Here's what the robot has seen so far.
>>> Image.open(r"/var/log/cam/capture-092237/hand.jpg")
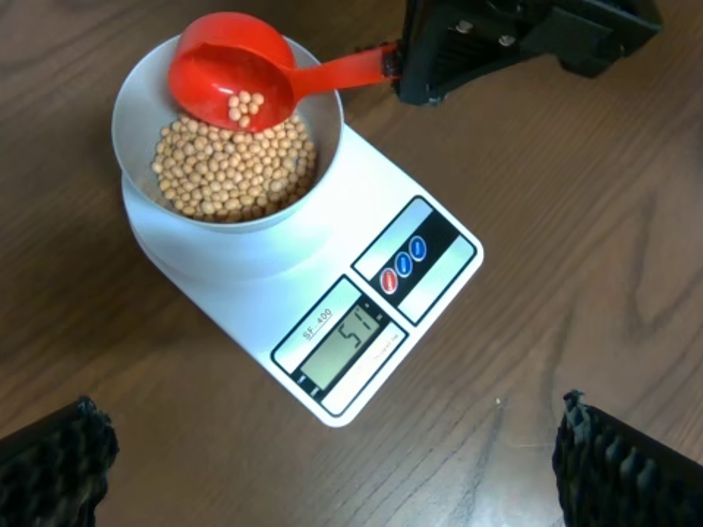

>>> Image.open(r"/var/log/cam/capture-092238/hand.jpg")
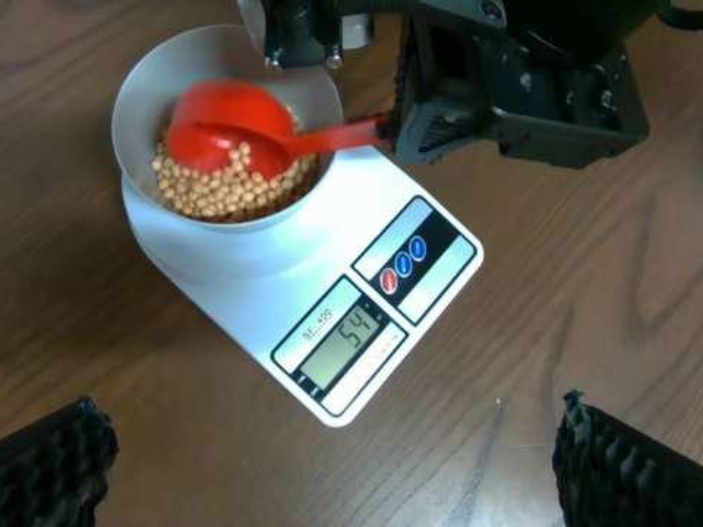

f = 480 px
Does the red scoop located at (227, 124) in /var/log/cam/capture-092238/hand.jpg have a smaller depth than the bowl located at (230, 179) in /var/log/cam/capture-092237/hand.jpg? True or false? True.
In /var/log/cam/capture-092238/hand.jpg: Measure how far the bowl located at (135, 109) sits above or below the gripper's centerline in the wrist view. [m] 0.034 up
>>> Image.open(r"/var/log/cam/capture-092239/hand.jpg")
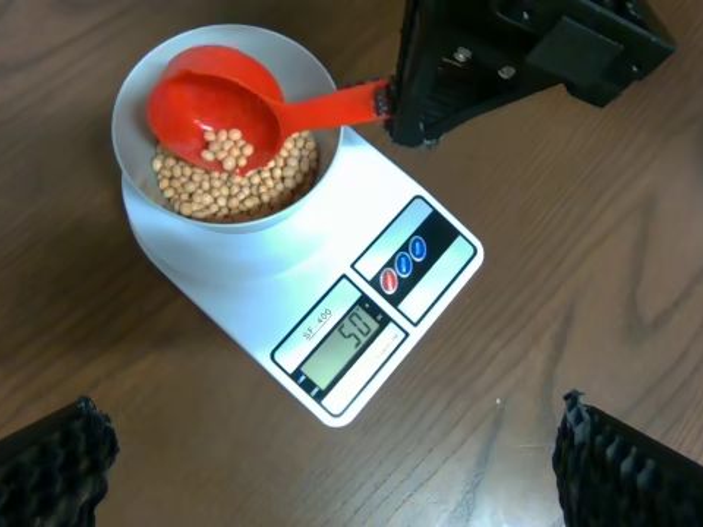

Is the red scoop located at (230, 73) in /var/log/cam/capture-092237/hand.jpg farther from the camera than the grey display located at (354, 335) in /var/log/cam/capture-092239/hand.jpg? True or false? False.
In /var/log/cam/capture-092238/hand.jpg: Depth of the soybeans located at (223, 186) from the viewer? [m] 0.271
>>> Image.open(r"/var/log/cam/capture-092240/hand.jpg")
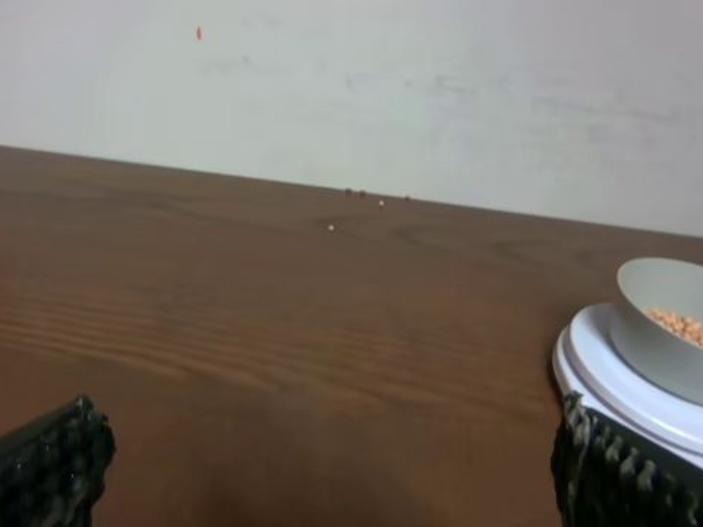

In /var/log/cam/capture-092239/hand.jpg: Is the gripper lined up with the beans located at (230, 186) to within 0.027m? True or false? False.
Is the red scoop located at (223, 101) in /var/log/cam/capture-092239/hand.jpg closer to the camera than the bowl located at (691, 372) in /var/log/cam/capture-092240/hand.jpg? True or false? True.
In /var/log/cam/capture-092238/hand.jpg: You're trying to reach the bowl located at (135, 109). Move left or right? left
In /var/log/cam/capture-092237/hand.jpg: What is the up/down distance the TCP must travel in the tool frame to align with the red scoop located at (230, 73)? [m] 0.053 up
